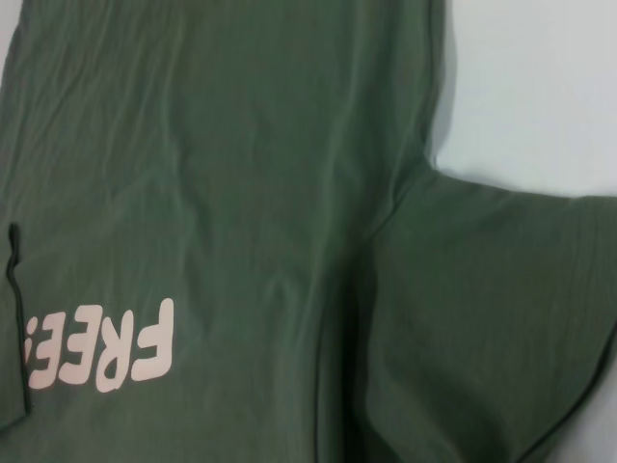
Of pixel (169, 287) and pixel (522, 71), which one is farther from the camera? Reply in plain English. That would be pixel (169, 287).
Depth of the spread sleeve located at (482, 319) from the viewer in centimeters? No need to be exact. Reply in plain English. About 23 cm from the camera.
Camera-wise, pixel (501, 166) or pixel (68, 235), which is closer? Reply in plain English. Pixel (501, 166) is nearer.
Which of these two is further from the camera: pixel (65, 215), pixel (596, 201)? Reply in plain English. Pixel (65, 215) is the farther one.
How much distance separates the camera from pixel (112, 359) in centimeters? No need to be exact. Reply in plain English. Roughly 37 cm from the viewpoint.
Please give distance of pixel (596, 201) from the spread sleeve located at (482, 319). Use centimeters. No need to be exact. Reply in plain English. They're about 6 cm apart.
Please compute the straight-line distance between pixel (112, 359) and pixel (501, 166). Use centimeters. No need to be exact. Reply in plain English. Straight line: 26 cm.
